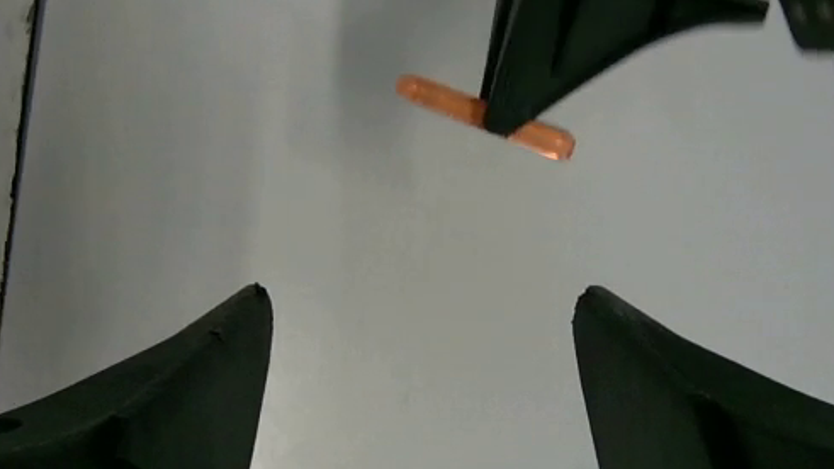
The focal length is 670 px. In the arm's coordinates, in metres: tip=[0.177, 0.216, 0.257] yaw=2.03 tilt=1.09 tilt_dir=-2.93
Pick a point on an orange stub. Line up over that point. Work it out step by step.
Orange stub: pixel (537, 136)
Spot straight below the gripper: (235, 321)
Gap right in the image ≈ 0.098 m
Gap up in the image ≈ 0.076 m
Image right, in the arm's axes = (cos(yaw), sin(yaw)) = (cos(2.03), sin(2.03)) = (-0.443, 0.896)
Image up, in the arm's axes = (-sin(yaw), cos(yaw)) = (-0.896, -0.443)
Move = gap right × image right + gap up × image up = 0.098 × (-0.443, 0.896) + 0.076 × (-0.896, -0.443) = (-0.112, 0.054) m
New position = tip + move = (0.177, 0.216) + (-0.112, 0.054) = (0.065, 0.270) m
Length of the move = √((-0.112)² + 0.054²) = 0.124 m
Lined up to begin with (within 0.02 m)? 0.124 ≥ 0.02, so no
